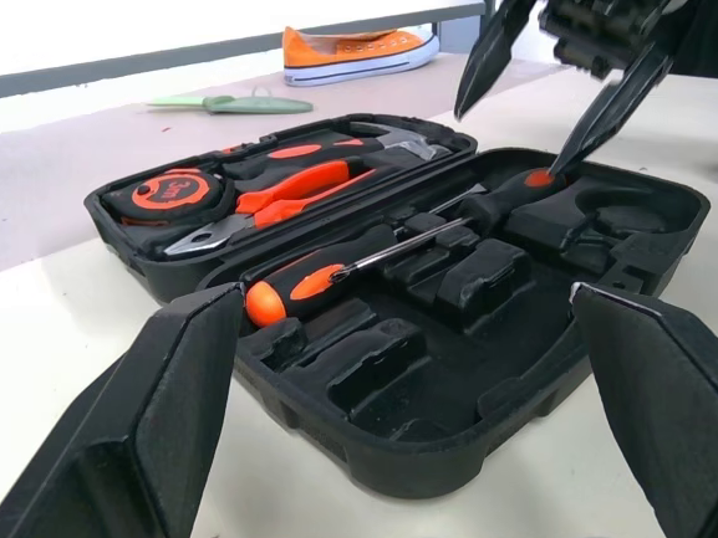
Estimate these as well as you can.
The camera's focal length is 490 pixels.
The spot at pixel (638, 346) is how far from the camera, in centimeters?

Roughly 7.9 centimeters

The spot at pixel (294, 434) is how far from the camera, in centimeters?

Roughly 16.1 centimeters

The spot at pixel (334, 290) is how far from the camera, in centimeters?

Roughly 20.2 centimeters

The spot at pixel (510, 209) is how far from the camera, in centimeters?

Roughly 25.2 centimeters

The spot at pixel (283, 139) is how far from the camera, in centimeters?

Roughly 35.6 centimeters

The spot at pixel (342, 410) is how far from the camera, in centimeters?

Roughly 15.4 centimeters

